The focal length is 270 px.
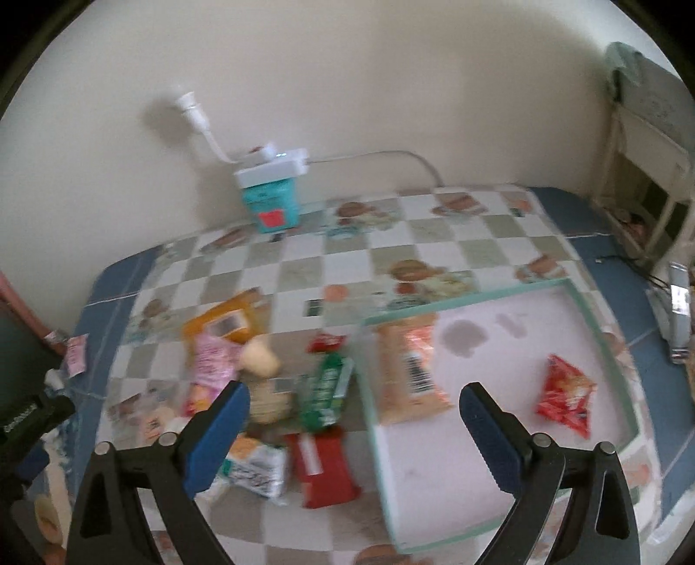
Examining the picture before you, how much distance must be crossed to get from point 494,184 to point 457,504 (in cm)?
54.8

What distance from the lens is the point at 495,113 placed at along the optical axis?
33.9 cm

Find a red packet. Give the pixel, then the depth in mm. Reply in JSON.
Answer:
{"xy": [565, 402], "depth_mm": 181}

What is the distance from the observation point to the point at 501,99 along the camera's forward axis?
0.314m

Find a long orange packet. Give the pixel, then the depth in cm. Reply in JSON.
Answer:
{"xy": [411, 370], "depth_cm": 23.1}

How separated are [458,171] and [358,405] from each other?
17.83 inches

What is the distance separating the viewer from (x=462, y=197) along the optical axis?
429 millimetres

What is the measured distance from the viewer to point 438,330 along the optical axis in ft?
0.941

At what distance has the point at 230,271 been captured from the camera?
398mm

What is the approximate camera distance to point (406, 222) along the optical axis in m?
0.411

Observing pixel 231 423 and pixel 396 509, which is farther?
pixel 396 509

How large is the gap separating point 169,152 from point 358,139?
1.148ft

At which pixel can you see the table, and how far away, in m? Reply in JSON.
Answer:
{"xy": [348, 261], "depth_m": 0.371}

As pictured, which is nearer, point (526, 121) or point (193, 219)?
point (526, 121)

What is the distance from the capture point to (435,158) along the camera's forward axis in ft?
1.382

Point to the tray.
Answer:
(604, 350)

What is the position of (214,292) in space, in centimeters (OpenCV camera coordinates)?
(-21.3, -2.2, 37.4)

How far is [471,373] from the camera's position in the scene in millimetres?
252

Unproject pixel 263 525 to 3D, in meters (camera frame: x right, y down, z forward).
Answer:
(-0.086, 0.212, 0.184)

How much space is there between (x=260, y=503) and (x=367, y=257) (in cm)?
33.3

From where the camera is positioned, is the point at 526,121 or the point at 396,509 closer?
the point at 396,509
